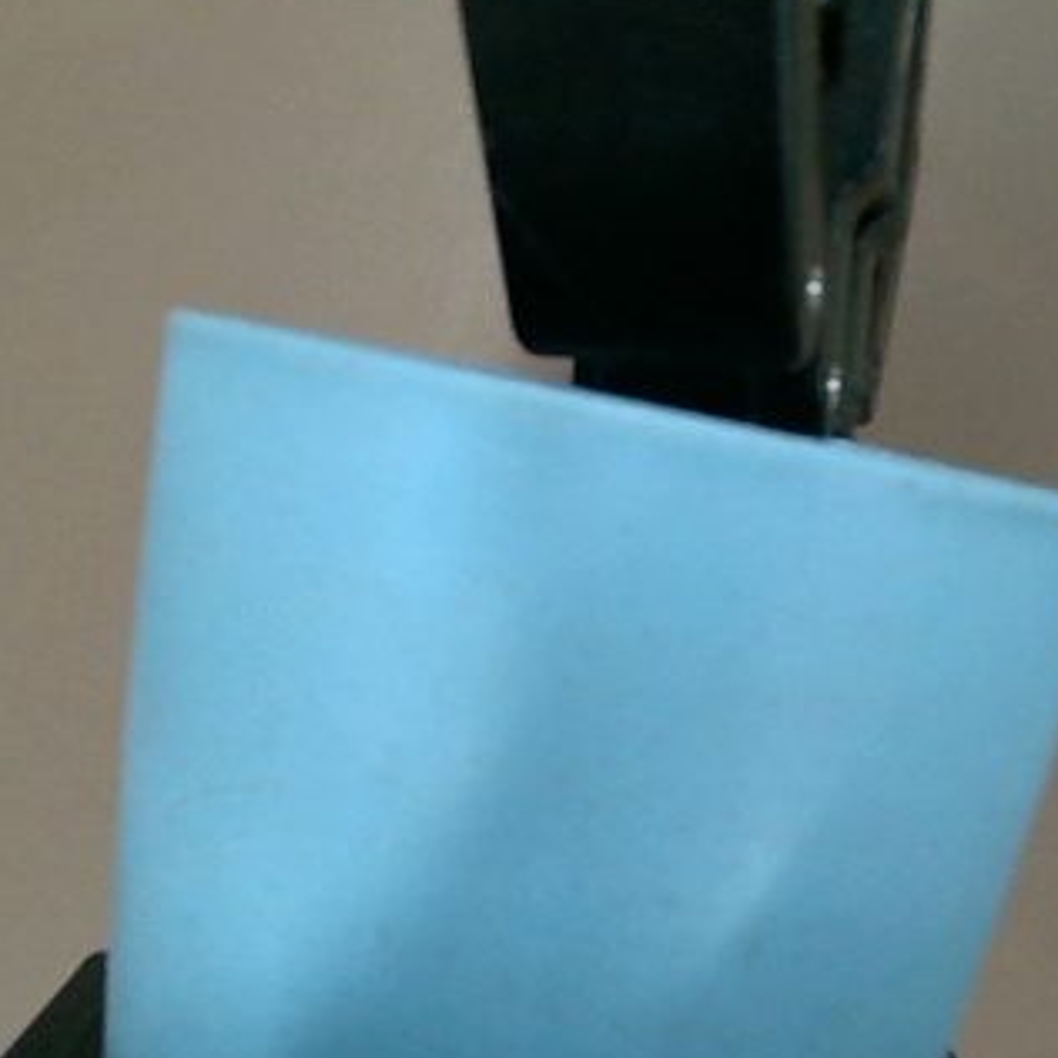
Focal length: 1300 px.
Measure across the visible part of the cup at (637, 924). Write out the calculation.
Actual size ≈ 6.6 cm
Opposite edges: (122, 821), (966, 990)
Size in the image = √((966 - 122)² + (990 - 821)²) = 861 px
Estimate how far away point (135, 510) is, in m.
0.50
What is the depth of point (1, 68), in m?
0.52
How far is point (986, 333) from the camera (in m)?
0.51
